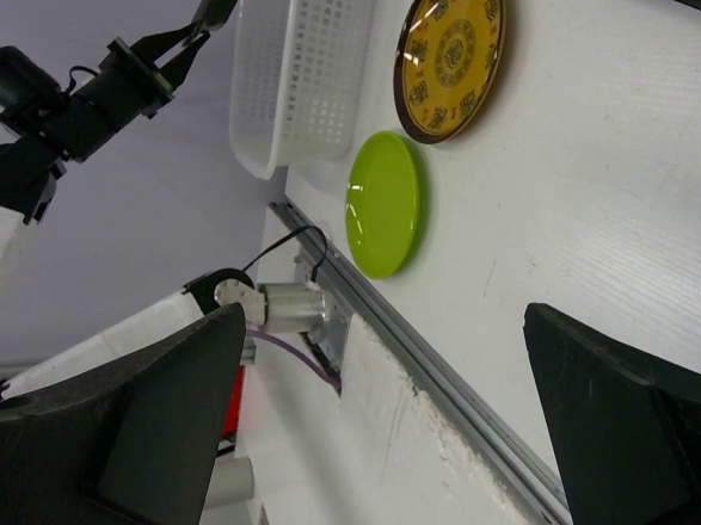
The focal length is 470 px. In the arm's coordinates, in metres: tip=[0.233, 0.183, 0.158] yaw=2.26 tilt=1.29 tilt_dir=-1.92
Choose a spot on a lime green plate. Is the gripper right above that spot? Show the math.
Lime green plate: pixel (383, 184)
Spot straight below the gripper: (681, 307)
Offset right in the image ~ -0.282 m
Offset up in the image ~ 0.126 m
Image right, in the arm's axes = (cos(yaw), sin(yaw)) = (cos(2.26), sin(2.26)) = (-0.636, 0.772)
Image up, in the arm's axes = (-sin(yaw), cos(yaw)) = (-0.772, -0.636)
Move = offset right * image right + offset up * image up = -0.282 * (-0.636, 0.772) + 0.126 * (-0.772, -0.636) = (0.082, -0.298) m
Target = tip + move = (0.233, 0.183) + (0.082, -0.298) = (0.315, -0.115) m
Distance to move = sqrt(0.082**2 + (-0.298)**2) = 0.309 m
Lined up (within 0.02 m)? 0.309 >= 0.02, so no
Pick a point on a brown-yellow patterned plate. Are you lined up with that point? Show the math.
Brown-yellow patterned plate: pixel (452, 36)
Spot straight below the gripper: (681, 307)
Offset right in the image ~ -0.164 m
Offset up in the image ~ 0.230 m
Image right, in the arm's axes = (cos(yaw), sin(yaw)) = (cos(2.26), sin(2.26)) = (-0.636, 0.772)
Image up, in the arm's axes = (-sin(yaw), cos(yaw)) = (-0.772, -0.636)
Move = offset right * image right + offset up * image up = -0.164 * (-0.636, 0.772) + 0.230 * (-0.772, -0.636) = (-0.073, -0.273) m
Target = tip + move = (0.233, 0.183) + (-0.073, -0.273) = (0.160, -0.090) m
Distance to move = sqrt((-0.073)**2 + (-0.273)**2) = 0.283 m
Lined up (within 0.02 m)? 0.283 >= 0.02, so no
